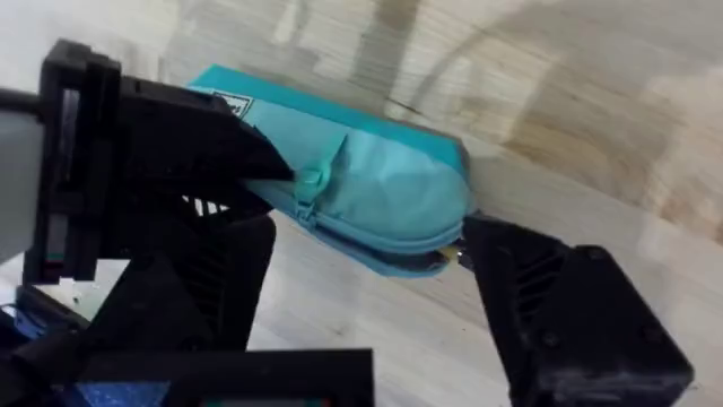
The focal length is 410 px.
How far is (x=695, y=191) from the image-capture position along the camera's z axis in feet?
0.841

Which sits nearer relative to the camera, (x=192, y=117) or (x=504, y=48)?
(x=192, y=117)

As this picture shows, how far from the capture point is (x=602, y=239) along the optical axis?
0.922ft

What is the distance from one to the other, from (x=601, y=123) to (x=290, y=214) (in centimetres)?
20.3

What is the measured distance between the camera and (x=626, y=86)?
9.95 inches

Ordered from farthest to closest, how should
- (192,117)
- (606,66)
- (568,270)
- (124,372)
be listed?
(606,66)
(192,117)
(568,270)
(124,372)

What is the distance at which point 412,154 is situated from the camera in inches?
10.52

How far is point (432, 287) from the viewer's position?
333 mm

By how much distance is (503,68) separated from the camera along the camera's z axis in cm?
27.2

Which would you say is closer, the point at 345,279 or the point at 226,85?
the point at 226,85

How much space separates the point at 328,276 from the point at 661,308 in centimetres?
24.9

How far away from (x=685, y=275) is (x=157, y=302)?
310 mm

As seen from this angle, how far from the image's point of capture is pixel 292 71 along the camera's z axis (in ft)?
1.051

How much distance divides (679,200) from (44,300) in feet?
2.113

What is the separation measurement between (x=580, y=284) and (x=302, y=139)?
19.1 cm

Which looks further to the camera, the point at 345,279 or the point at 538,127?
the point at 345,279

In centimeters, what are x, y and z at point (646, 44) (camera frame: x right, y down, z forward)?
(16.5, -9.1, 24.4)

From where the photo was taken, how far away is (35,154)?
15.6 cm

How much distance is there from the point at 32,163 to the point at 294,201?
0.121 m

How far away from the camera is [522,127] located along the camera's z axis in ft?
0.913

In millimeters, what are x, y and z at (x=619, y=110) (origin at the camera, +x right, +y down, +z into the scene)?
(158, -55, 257)

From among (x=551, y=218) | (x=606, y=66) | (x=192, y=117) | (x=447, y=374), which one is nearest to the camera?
(x=192, y=117)

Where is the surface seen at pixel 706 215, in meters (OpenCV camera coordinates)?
(0.212, 0.011, 0.258)
